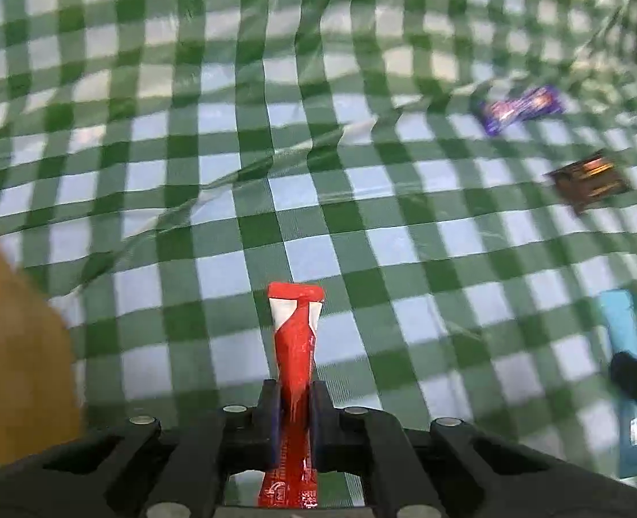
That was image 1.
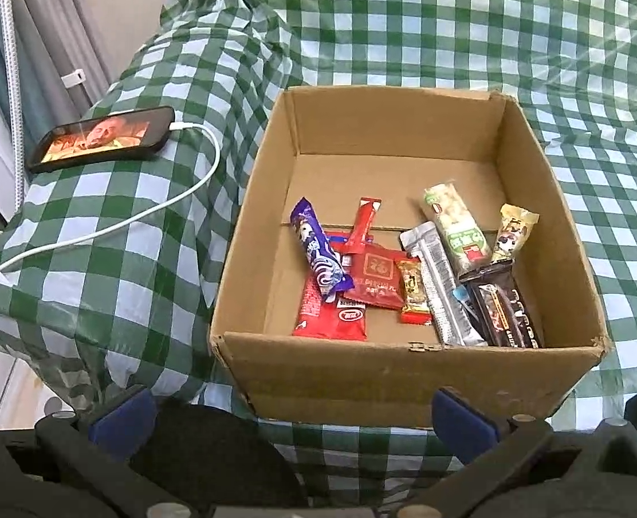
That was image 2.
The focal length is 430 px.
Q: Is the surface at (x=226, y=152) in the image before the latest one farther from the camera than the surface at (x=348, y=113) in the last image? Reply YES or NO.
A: NO
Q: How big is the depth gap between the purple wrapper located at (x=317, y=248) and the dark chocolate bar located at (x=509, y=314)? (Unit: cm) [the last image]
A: about 7 centimetres
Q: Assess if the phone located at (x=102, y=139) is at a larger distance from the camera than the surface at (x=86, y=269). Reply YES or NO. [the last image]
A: YES
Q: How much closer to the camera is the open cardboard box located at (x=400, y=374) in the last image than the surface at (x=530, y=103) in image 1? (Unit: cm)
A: 11 centimetres
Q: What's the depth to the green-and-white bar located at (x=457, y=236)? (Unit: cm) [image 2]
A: about 42 centimetres
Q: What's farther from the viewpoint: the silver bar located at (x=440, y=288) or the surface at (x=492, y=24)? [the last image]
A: the surface at (x=492, y=24)
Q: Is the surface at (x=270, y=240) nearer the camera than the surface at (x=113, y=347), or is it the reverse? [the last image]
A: the surface at (x=113, y=347)
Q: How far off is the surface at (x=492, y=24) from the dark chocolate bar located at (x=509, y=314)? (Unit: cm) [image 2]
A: about 58 centimetres
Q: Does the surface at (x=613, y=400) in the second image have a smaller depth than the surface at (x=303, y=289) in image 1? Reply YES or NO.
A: NO
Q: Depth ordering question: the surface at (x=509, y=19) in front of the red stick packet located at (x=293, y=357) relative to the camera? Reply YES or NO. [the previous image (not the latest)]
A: NO
